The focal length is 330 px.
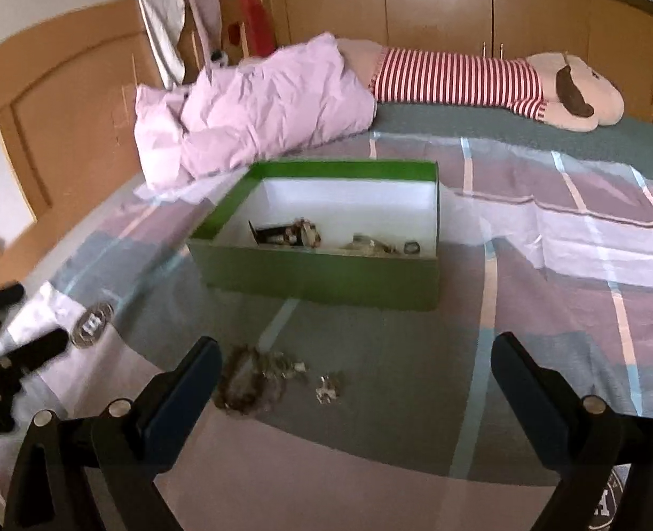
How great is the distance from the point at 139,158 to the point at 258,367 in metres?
0.64

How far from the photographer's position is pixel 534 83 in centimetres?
68.9

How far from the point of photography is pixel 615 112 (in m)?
0.61

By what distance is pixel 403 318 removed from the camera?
1.054 feet

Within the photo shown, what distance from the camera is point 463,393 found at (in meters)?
0.25

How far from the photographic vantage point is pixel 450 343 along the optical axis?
289 mm

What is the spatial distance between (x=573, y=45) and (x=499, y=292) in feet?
3.67

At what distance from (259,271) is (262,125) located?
1.281ft

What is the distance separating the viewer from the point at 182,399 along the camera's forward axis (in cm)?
8.2

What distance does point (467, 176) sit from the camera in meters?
0.51

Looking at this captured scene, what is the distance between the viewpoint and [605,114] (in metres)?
0.61

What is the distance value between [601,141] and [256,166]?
847 millimetres

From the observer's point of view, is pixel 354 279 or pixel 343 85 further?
pixel 343 85

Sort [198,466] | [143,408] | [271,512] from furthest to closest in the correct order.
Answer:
[198,466]
[271,512]
[143,408]

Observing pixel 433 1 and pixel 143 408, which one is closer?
pixel 143 408

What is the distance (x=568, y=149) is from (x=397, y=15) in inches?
30.23

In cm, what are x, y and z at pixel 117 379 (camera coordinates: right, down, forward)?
(-23.8, 13.0, 30.1)

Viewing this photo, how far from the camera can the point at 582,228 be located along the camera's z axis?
14.51 inches

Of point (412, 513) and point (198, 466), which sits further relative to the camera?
point (198, 466)

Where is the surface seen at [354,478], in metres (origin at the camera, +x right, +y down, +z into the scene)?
(0.017, 0.163, 0.213)

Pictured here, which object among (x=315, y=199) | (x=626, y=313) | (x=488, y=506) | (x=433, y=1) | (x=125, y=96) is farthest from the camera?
(x=433, y=1)

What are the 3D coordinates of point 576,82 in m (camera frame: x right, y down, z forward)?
(0.682, -0.502, 0.604)

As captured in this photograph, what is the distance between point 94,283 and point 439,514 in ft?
1.76
